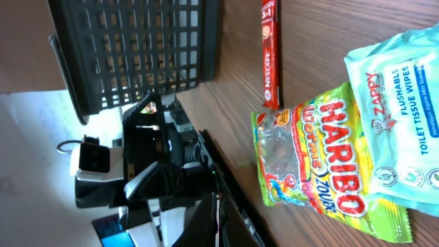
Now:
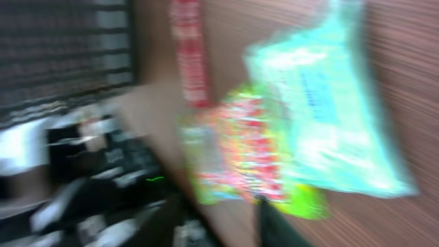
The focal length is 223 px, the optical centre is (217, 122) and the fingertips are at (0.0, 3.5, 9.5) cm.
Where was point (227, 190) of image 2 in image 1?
[293, 194]
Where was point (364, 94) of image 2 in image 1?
out of view
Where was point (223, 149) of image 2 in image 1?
[296, 152]
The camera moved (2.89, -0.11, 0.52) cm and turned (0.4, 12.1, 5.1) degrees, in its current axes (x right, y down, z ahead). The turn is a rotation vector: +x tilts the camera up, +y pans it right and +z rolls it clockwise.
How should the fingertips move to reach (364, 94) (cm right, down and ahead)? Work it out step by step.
In image 1: out of view, so can't triangulate
Estimated depth ≈ 14.6 cm
Right of the camera = (x - centre x) * depth / focal length = (364 - 217) * 14.6 / 223 = 9.6 cm
Down from the camera = (y - centre y) * depth / focal length = (94 - 122) * 14.6 / 223 = -1.8 cm
From the fingertips = (right, down, depth) - fingertips = (9.6, -1.8, 14.6) - (0.0, 3.5, 9.5) = (9.6, -5.3, 5.1) cm
Would closing now pinch that exact spot? no
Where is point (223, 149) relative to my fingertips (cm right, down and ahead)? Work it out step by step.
In image 1: (296, 152)
Lens distortion: small
Corrected for the turn = (296, 152) rotated by (-0.4, -12.1, -5.1) degrees = (248, 147)
Disparity in x = 248 - 223 = 25 px
Pixels from centre = 248 - 217 = 31 px
Depth = (focal length * move right - pixels from centre * move ahead) / disparity = (223 * 2.89 - 31 * 0.52) / 25 = (644.47 - 16.12) / 25 = 628.35 / 25 = 25.1 cm
Right of the camera = (x - centre x) * depth / focal length = (223 - 217) * 25.1 / 223 = 0.7 cm
Down from the camera = (y - centre y) * depth / focal length = (149 - 122) * 25.1 / 223 = 3.0 cm
From the fingertips = (right, down, depth) - fingertips = (0.7, 3.0, 25.1) - (0.0, 3.5, 9.5) = (0.7, -0.5, 15.6) cm
Would closing now pinch that exact spot? no
